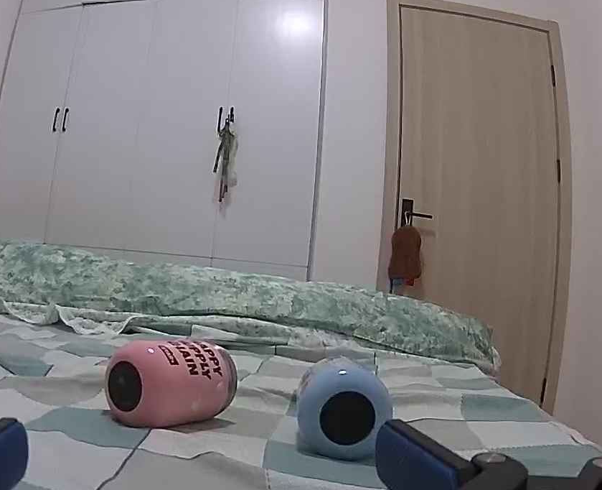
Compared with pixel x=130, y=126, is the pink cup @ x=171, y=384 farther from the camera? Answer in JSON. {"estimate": false}
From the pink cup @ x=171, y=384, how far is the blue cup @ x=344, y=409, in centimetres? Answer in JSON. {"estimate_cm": 15.0}
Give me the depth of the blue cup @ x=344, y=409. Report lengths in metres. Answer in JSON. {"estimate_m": 0.420}
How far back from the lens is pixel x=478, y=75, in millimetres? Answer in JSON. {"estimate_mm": 2428}
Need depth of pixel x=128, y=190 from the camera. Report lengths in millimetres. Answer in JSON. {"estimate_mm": 2429}
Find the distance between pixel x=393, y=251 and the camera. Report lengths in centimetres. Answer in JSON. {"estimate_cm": 232.3}
